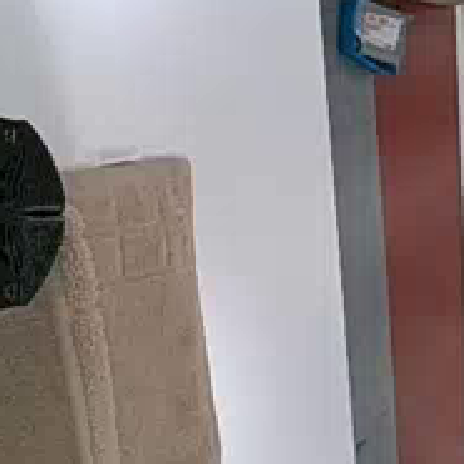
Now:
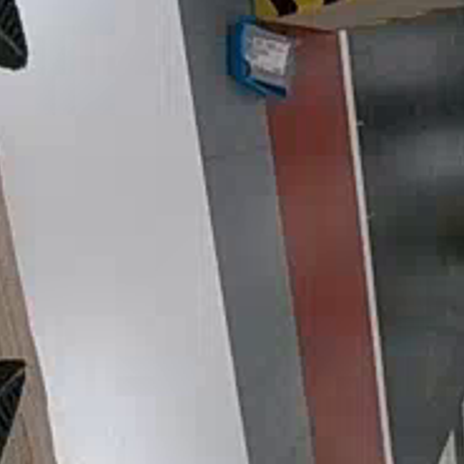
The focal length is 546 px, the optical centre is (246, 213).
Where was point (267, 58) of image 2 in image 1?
[378, 34]
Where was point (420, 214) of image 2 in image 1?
out of view
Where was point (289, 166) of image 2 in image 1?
[393, 145]
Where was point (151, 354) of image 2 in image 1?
[275, 311]
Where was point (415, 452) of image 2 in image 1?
out of view
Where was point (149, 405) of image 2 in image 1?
[271, 354]
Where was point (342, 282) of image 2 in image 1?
[439, 266]
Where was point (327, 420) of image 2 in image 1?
[413, 402]
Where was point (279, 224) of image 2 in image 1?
[379, 203]
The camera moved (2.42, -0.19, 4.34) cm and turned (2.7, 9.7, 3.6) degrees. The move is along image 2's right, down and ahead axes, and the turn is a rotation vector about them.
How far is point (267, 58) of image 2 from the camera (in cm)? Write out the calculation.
Match in image 1: (378, 34)
Lens distortion: small
Without the rotation = (378, 34) rotated by (-2.7, -9.7, -3.6) degrees = (272, 61)
Parallax in x = 272 − 267 = 5 px, too small to triangulate
Estimated depth ≈ 193.1 cm
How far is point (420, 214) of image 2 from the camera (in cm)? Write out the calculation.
Match in image 1: out of view, so can't triangulate
Estimated depth ≈ 398.8 cm
